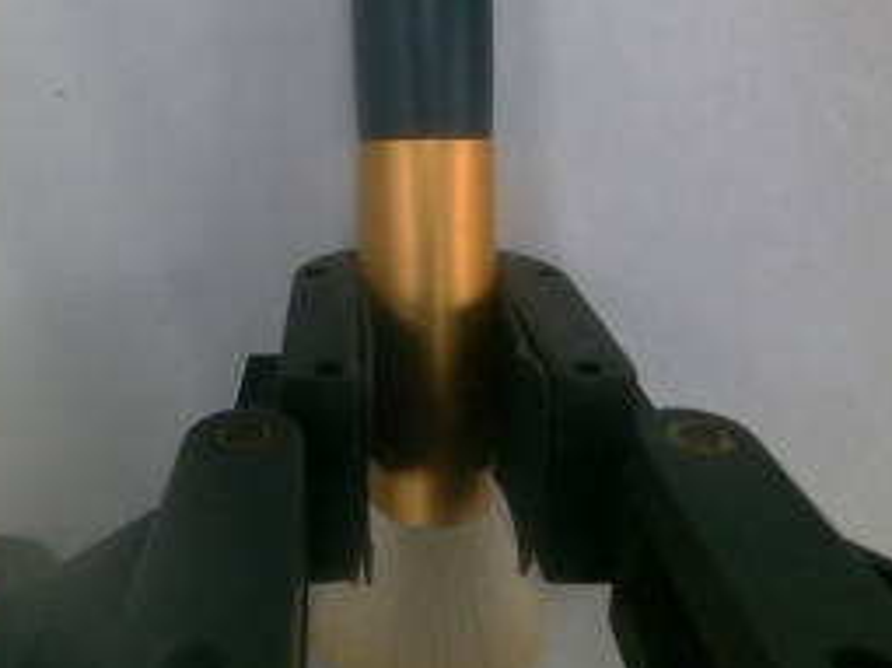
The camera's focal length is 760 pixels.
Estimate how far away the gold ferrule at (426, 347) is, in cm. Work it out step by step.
Real span ≈ 3.9 cm
Edges: (426, 141), (426, 522)
Apparent span = 522 - 141 = 381 px
Distance from the camera = focal length × real span / apparent span = 760 × 3.9 / 381 = 7.8 cm
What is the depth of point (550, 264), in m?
0.11
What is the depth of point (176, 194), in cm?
10.6
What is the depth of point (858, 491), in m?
0.11
